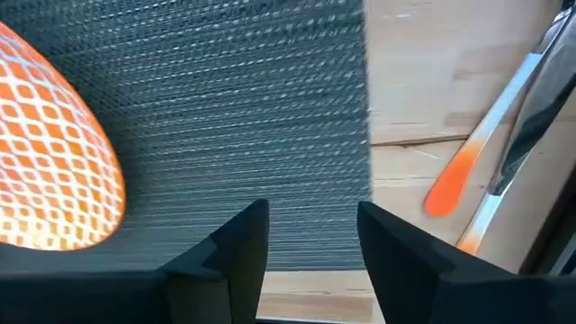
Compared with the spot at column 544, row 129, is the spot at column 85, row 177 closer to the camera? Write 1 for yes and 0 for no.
0
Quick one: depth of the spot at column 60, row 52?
0.171 meters.
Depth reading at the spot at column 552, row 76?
0.147 meters.
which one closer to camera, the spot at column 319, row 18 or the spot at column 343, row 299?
The spot at column 319, row 18.
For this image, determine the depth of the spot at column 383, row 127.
0.174 meters.
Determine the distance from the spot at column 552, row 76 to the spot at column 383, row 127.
0.085 meters.
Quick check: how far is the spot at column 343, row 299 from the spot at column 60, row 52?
0.295 meters.
